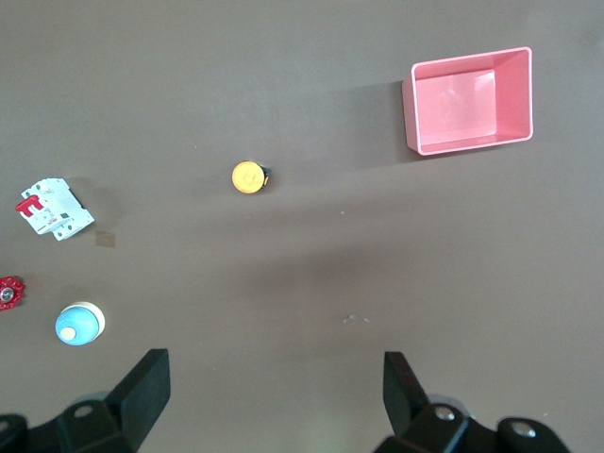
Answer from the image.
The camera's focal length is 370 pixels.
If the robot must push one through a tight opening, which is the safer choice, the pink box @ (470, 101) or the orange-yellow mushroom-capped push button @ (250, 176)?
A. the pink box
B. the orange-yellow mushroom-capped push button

B.

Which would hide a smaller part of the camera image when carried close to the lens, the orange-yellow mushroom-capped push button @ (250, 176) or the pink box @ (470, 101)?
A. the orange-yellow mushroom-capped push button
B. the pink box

A.

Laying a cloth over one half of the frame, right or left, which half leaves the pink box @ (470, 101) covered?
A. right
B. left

A.

